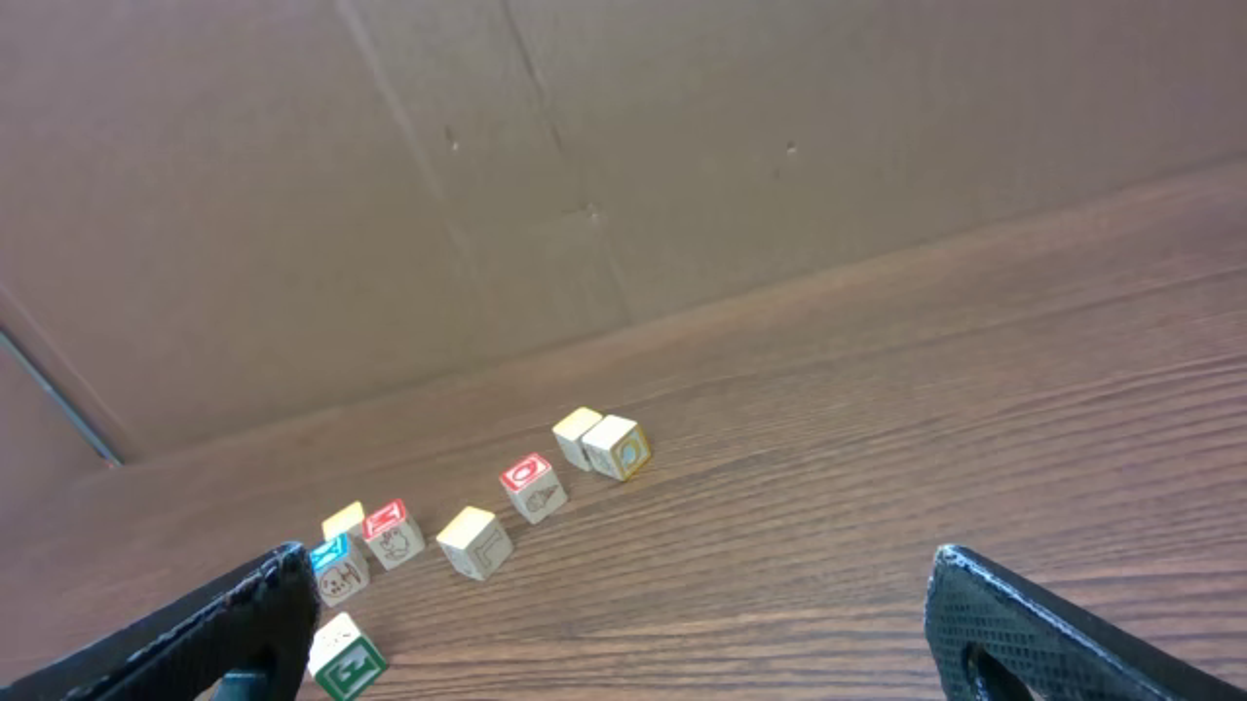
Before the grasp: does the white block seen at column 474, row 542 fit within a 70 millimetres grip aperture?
yes

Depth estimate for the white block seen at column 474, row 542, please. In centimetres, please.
38.8 centimetres

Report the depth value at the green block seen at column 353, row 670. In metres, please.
0.350 metres

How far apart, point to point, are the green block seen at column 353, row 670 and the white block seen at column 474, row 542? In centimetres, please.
9.3 centimetres

